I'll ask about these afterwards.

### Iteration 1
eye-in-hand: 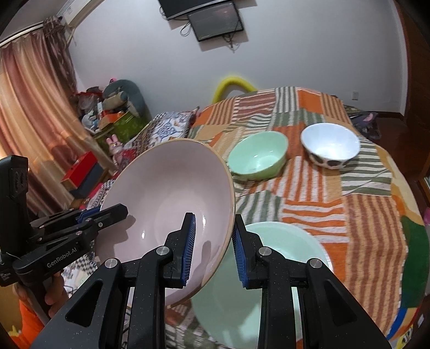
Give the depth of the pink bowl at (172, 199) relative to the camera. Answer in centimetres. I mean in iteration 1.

approximately 18.0 cm


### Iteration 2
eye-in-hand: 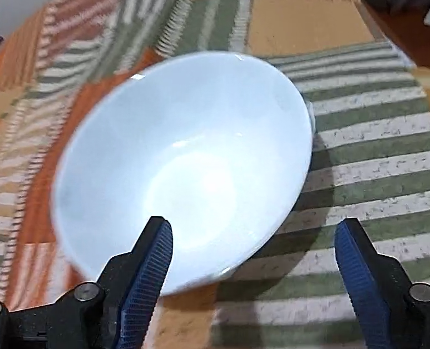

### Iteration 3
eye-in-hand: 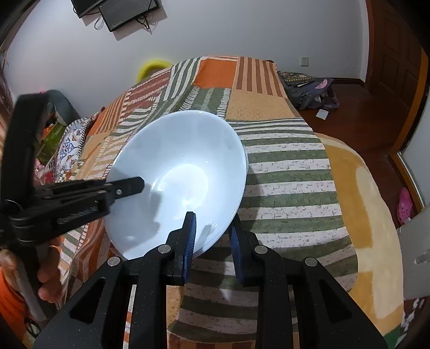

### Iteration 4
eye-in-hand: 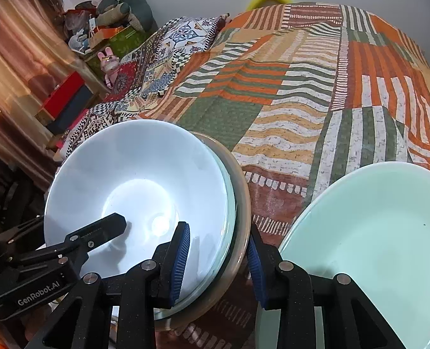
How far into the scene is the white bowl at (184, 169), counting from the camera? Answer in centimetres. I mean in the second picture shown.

approximately 22.6 cm

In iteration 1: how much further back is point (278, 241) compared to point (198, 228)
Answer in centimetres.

approximately 7.4 cm

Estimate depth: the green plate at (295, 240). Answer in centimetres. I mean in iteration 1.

approximately 21.1 cm

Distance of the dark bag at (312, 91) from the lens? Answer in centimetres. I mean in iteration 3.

approximately 87.6 cm

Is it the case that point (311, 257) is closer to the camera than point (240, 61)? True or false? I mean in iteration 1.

true

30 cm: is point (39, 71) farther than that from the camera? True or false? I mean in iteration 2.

true

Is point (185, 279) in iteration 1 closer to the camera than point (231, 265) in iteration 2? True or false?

true

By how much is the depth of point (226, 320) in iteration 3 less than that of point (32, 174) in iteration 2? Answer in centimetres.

21.7 cm

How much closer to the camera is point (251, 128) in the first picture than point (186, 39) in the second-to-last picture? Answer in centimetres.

31.5 cm

